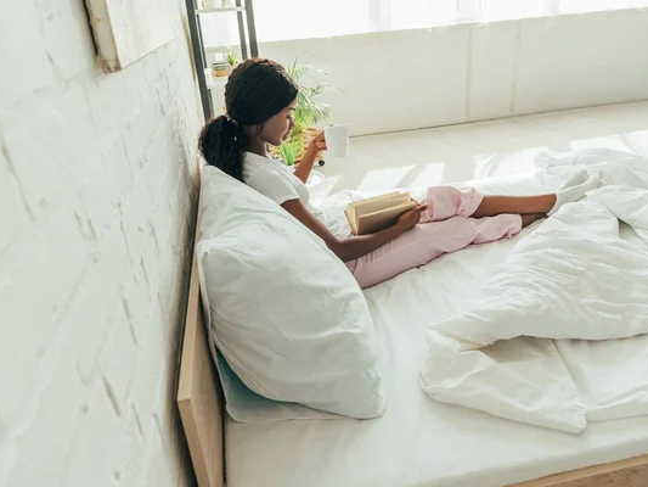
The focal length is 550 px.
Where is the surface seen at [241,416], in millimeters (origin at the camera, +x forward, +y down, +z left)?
(1044, 330, 158)

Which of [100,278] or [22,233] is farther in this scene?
[100,278]

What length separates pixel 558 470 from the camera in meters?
0.93

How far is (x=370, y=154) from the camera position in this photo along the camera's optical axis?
3.72 m

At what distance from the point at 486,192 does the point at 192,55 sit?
1.71m

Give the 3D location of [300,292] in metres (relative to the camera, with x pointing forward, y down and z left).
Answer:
(1.01, 0.09, 0.04)

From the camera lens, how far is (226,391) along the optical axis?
3.44 feet

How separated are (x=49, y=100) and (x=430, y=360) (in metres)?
0.84

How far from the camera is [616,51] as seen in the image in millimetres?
4272

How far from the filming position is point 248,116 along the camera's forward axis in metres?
1.58

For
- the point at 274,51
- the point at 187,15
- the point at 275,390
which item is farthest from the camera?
the point at 274,51

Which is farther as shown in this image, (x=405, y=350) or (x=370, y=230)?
(x=370, y=230)

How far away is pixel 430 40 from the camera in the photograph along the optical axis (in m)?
4.00

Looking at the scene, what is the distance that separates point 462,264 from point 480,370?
0.54 metres

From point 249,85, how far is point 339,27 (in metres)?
2.50

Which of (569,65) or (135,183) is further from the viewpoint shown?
(569,65)

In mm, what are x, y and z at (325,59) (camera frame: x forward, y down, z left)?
(3891, -1308, -8)

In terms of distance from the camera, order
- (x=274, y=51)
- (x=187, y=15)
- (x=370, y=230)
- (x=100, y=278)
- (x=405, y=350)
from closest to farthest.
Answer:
1. (x=100, y=278)
2. (x=405, y=350)
3. (x=370, y=230)
4. (x=187, y=15)
5. (x=274, y=51)

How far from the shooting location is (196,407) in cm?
81

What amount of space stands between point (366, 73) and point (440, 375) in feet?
10.8

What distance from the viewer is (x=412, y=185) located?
3.09 meters

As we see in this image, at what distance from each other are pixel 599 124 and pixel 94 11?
399cm

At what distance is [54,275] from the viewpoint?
427 mm
